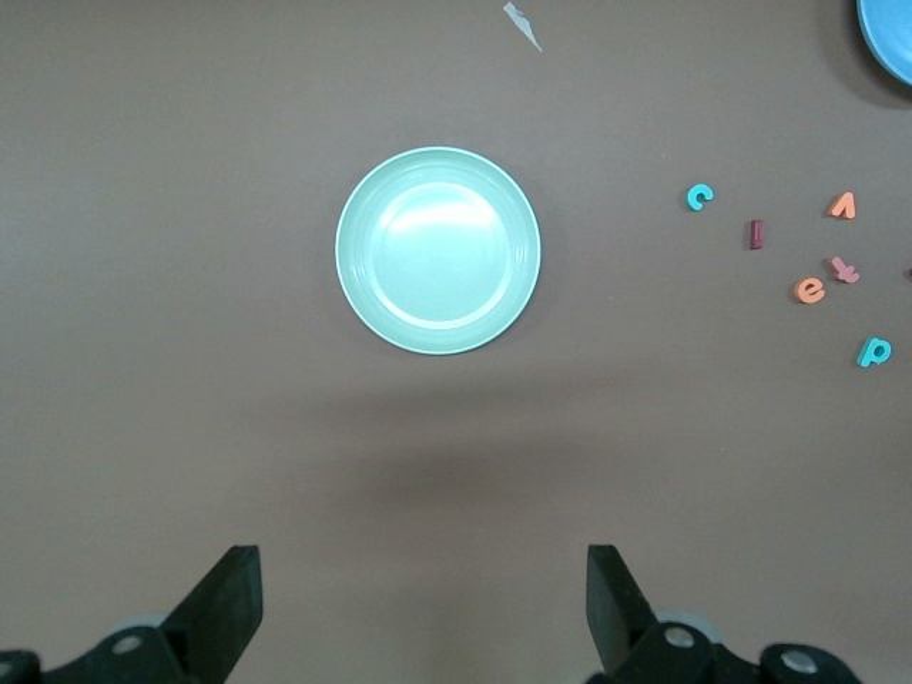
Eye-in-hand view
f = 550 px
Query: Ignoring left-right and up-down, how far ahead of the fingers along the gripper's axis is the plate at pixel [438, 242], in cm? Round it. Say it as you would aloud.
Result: Forty centimetres
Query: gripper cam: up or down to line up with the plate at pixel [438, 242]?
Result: Up
